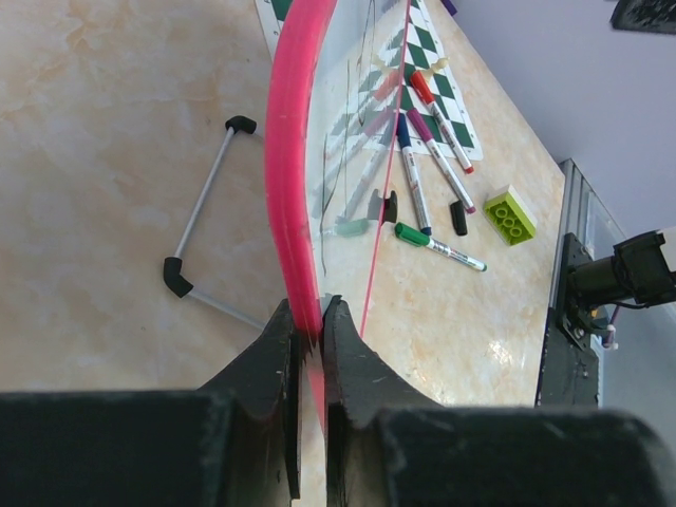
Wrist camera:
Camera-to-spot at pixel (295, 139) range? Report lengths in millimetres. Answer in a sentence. The distance from the camera to the spot at pixel (295, 139) is 77 millimetres.
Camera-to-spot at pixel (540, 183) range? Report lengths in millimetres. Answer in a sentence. The distance from the camera to the spot at pixel (540, 183) is 738 millimetres.
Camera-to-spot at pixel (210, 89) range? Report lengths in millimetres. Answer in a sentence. The distance from the camera to the spot at pixel (210, 89) is 348 millimetres.
